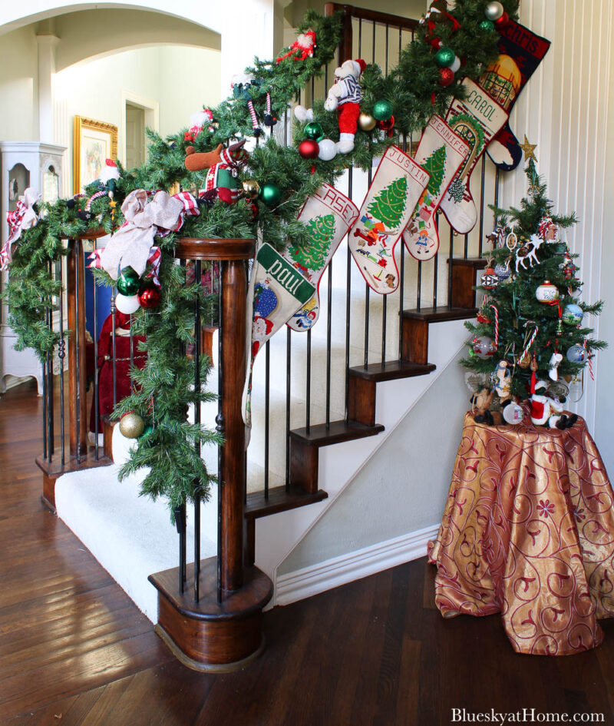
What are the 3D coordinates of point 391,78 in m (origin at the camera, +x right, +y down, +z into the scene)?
(0.28, -0.95, 2.25)

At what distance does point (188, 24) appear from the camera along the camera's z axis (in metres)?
5.57

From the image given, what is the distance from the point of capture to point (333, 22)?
7.02ft

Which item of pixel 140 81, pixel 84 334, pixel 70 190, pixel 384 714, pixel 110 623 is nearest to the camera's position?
pixel 384 714

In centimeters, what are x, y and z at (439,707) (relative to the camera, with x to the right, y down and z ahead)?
(36, 93, 183)

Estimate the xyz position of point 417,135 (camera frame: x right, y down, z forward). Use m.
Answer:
(0.75, -1.53, 4.54)

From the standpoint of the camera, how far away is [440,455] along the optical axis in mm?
2797

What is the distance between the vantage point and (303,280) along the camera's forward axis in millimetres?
2146

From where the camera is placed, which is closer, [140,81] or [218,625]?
[218,625]

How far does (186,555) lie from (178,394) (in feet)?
2.09

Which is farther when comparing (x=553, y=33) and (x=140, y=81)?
(x=140, y=81)

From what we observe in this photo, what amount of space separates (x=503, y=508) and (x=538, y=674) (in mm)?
525

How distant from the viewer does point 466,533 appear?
7.92 feet

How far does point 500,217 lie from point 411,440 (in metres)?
1.03

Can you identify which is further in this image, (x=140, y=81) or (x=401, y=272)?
(x=140, y=81)

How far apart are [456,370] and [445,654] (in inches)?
44.1

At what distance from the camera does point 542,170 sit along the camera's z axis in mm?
2674

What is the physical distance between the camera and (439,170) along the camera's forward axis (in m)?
2.49

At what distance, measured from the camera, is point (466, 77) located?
2.54 m

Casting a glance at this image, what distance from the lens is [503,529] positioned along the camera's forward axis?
2.33 meters

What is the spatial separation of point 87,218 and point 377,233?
47.7 inches

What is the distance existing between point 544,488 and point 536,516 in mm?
97

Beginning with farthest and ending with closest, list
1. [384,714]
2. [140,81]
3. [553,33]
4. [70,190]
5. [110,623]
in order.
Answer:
1. [140,81]
2. [70,190]
3. [553,33]
4. [110,623]
5. [384,714]
